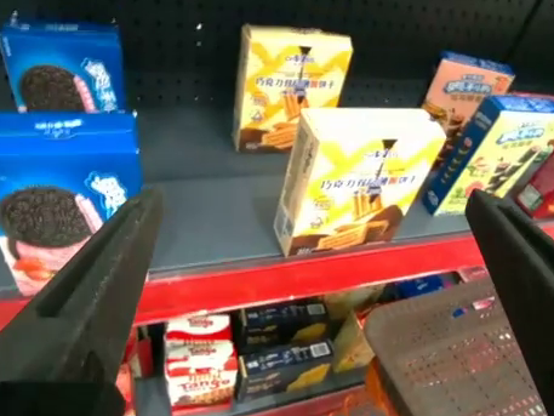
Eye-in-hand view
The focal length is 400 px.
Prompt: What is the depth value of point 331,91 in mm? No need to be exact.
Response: About 462 mm.

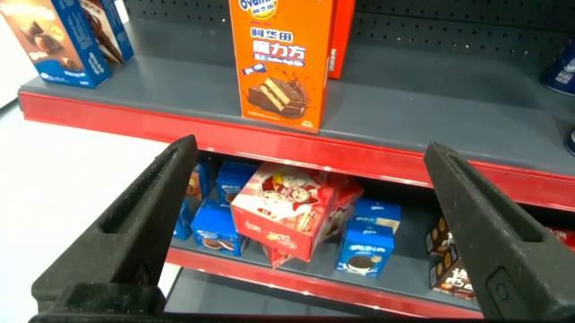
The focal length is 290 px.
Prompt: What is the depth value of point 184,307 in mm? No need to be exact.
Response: About 1026 mm.

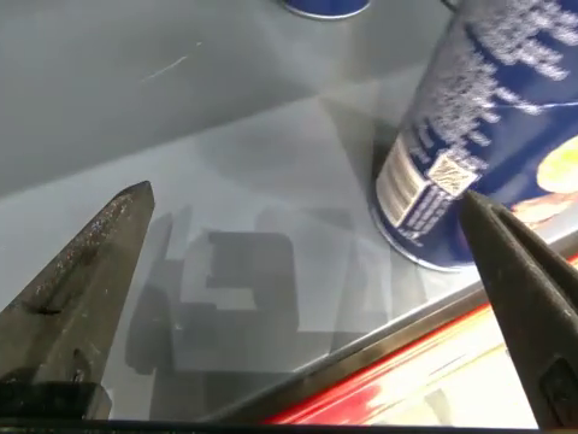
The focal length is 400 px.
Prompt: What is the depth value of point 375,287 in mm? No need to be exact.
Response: About 168 mm.

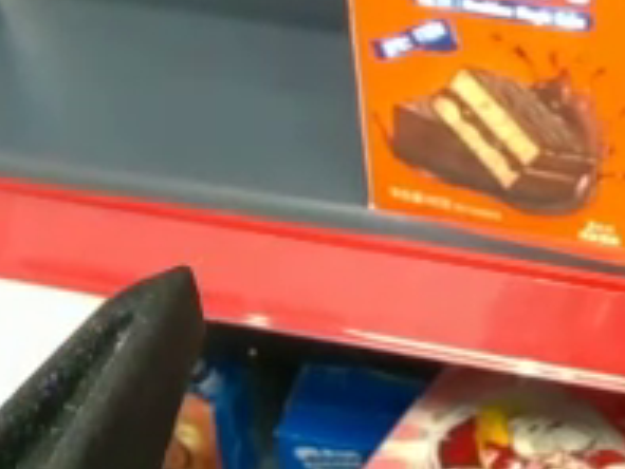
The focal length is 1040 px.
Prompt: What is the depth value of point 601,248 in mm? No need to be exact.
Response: About 345 mm.

